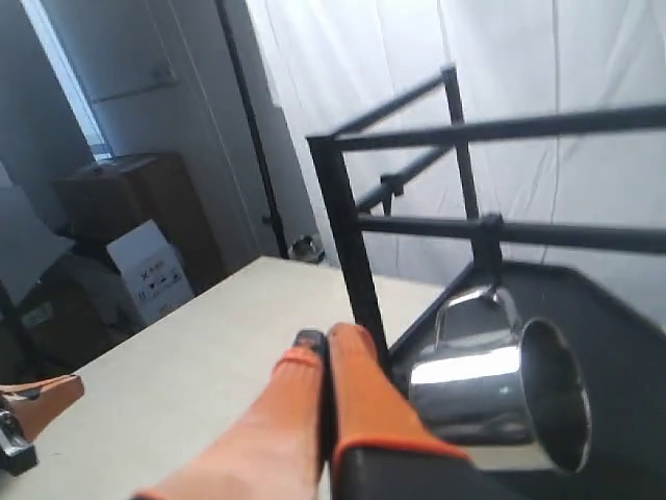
Tell me how far it is between the point at (389,106) and the mug at (488,392). Don't guess: give "unknown" if it isn't shown. Answer: 9.6 inches
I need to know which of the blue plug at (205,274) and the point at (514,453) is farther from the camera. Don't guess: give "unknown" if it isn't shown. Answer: unknown
Not the pixel distance, the real one: how far is the rack at (348,229) from the point at (71,272)? Don't guess: give "unknown" if it isn't shown. Answer: 74.6 inches
